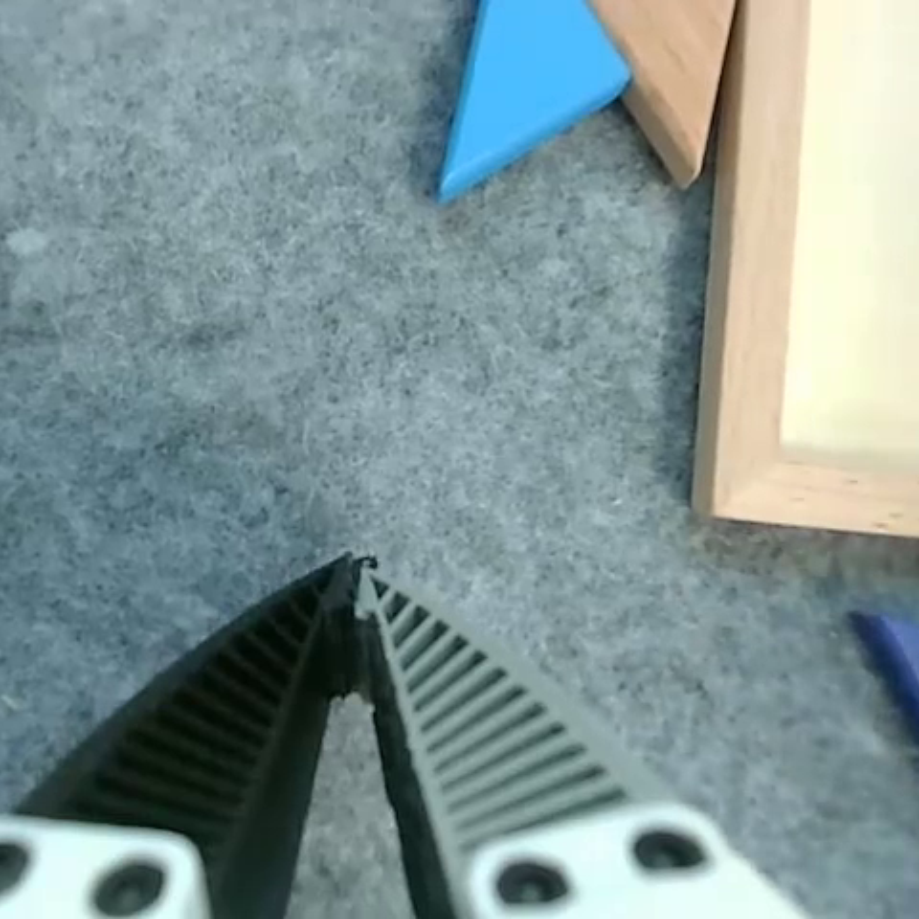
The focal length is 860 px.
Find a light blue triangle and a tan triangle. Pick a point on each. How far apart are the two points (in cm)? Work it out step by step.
Light blue triangle: pixel (546, 66), depth ≈ 13.0 cm
Tan triangle: pixel (671, 39), depth ≈ 13.1 cm
Difference in the image plane ≈ 1.9 cm
Depth difference = 13.1 - 13.0 = 0.1 cm
Distance = √(difference in the image plane² + depth difference²) = √(1.9² + 0.1²) = 1.9 cm
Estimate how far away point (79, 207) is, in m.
0.136
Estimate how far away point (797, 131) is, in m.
0.131
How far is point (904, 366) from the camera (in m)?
0.136
